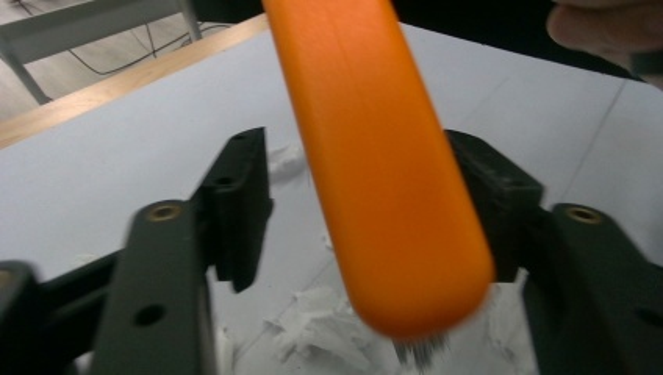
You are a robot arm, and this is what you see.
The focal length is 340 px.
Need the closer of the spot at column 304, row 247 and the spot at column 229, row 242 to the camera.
spot at column 229, row 242
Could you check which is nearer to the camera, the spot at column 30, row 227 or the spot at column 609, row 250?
spot at column 609, row 250
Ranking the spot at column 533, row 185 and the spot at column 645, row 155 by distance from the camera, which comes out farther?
spot at column 645, row 155
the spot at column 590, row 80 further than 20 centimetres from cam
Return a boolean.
true
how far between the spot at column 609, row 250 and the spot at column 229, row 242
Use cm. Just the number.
8.2
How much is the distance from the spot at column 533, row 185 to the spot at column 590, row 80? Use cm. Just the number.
36.4
